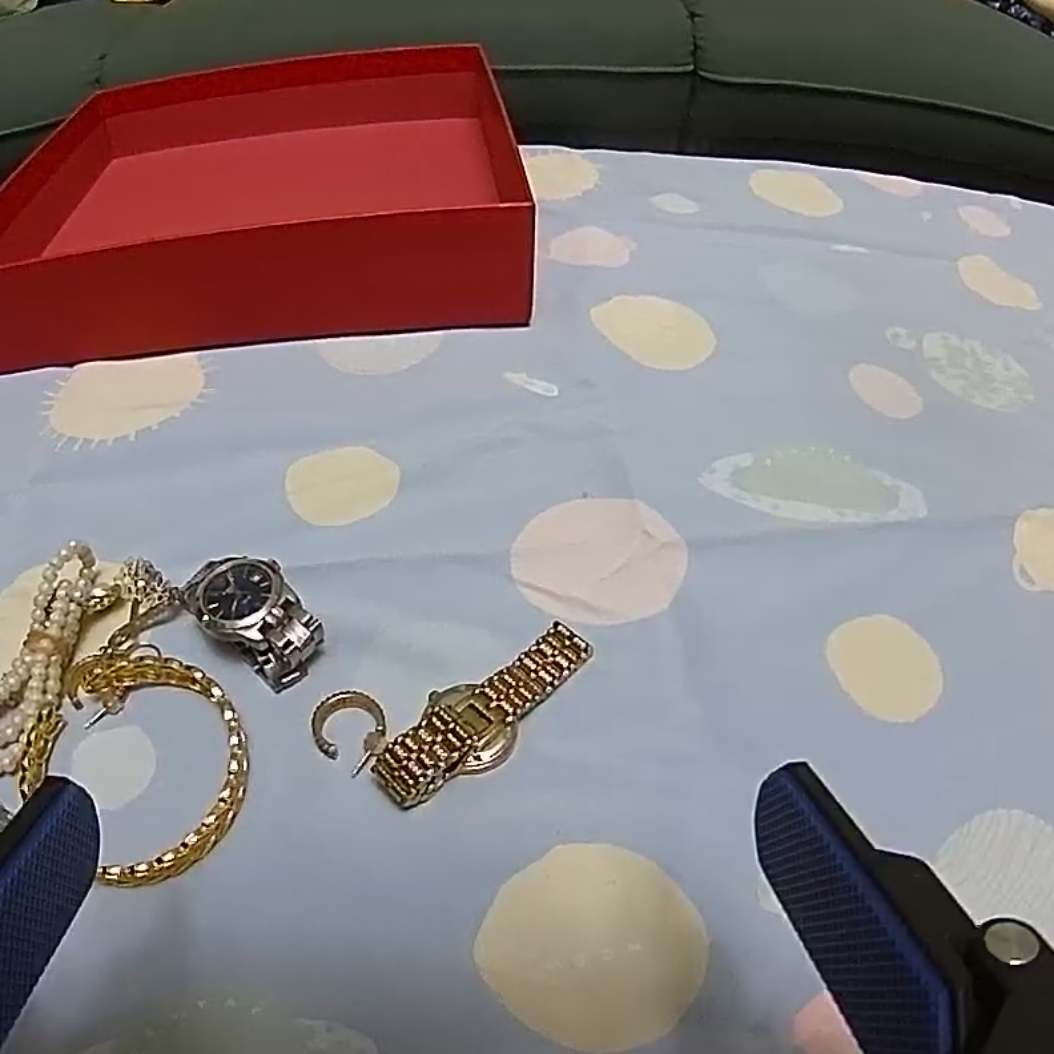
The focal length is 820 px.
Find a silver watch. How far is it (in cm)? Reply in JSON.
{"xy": [237, 600], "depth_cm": 20.2}
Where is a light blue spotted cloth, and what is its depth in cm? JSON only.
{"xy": [948, 498], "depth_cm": 22.6}
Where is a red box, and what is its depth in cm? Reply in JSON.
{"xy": [355, 192], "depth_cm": 39.0}
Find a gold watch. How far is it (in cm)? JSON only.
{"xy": [467, 727], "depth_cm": 18.7}
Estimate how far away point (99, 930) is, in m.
0.158
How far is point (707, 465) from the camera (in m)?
0.243
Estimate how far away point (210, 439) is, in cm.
26.7
